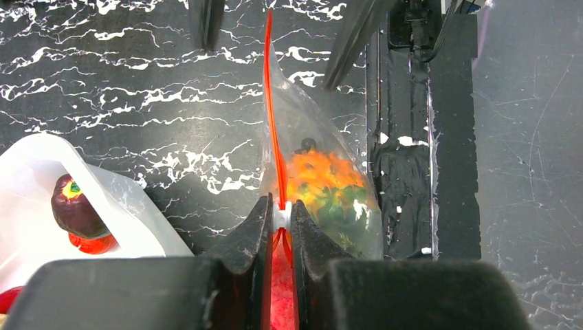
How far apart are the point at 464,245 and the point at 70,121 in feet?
1.913

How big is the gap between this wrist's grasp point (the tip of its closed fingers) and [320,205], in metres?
0.064

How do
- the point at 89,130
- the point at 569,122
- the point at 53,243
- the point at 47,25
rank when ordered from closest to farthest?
the point at 569,122 → the point at 53,243 → the point at 89,130 → the point at 47,25

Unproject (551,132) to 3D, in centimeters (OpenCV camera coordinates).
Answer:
(32.8, -4.4, 36.4)

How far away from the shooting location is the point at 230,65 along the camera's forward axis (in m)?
0.433

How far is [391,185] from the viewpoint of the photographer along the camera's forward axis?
15.04 inches

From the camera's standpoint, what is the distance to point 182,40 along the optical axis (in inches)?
17.74

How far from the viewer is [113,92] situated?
0.453m

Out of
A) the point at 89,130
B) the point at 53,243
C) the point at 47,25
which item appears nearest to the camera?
the point at 53,243

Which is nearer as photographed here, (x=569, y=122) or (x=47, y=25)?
(x=569, y=122)

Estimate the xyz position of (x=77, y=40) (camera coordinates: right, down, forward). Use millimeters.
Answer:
(-339, -207, 476)

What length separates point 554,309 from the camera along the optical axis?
0.335 m

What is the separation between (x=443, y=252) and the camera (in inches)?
14.09

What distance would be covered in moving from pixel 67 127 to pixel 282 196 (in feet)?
1.534

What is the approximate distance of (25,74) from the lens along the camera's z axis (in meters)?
0.480

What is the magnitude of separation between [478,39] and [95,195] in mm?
489

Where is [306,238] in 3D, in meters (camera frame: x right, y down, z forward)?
(0.006, 0.022, 0.092)

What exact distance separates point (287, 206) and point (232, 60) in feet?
1.156

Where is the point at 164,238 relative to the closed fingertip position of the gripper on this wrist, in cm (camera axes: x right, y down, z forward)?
(-13.7, 6.2, 19.0)

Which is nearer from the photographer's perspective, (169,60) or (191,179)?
(191,179)

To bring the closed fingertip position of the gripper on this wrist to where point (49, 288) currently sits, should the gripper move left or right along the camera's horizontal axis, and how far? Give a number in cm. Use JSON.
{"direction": "left", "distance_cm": 2.3}

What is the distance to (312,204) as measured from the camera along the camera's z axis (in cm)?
20.4

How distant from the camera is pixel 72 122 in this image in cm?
45.5

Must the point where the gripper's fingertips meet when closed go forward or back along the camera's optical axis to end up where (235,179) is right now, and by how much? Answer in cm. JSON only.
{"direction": "forward", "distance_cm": 25.7}

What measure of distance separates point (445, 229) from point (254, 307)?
14.12 inches

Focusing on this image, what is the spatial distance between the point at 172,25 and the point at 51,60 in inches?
8.34

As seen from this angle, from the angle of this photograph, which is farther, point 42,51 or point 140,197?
point 42,51
